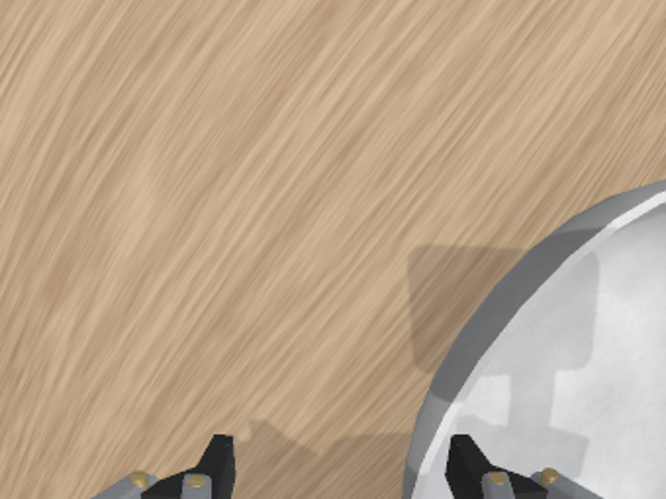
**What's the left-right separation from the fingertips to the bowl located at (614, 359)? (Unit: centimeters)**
11.9 to the right

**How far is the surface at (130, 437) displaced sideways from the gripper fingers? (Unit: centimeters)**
7.2 to the left

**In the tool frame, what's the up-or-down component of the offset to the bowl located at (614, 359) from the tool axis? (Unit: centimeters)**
0.9 up

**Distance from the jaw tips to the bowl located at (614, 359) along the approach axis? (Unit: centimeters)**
4.6

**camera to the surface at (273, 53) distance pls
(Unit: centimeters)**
12.0

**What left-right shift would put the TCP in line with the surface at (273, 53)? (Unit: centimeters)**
1.9 to the left

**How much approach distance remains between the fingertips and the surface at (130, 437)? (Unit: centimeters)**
1.8

